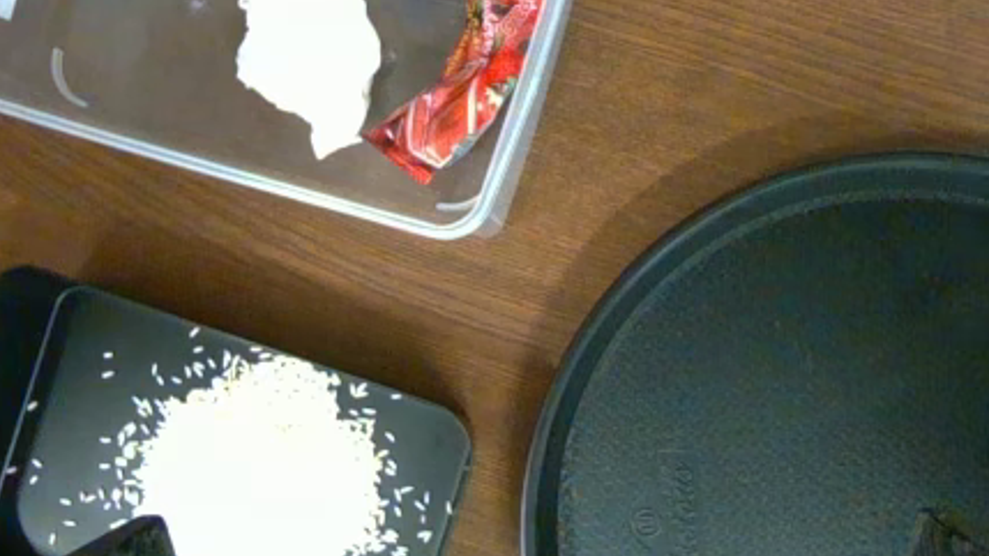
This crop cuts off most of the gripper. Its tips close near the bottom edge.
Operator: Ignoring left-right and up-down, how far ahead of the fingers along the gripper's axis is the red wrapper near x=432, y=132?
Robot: 30.1 cm in the pointing direction.
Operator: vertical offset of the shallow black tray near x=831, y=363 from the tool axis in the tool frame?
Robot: Move 12.5 cm down.
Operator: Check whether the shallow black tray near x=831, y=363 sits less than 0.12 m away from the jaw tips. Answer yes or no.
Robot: No.
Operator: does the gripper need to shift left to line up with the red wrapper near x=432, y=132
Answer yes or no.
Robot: Yes.
